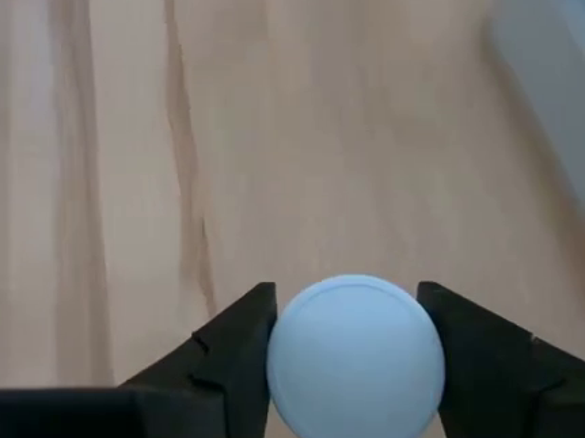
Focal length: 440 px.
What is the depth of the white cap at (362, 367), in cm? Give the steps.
Physical size ~ 3.4 cm
Edge pixels: (268, 367), (444, 367)
Size in pixels = 444 - 268 = 176 px
Distance = focal length * physical size / size in pixels = 440 * 3.4 / 176 = 8.5 cm
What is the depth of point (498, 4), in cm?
18.9
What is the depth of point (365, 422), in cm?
8.1
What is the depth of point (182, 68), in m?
0.217
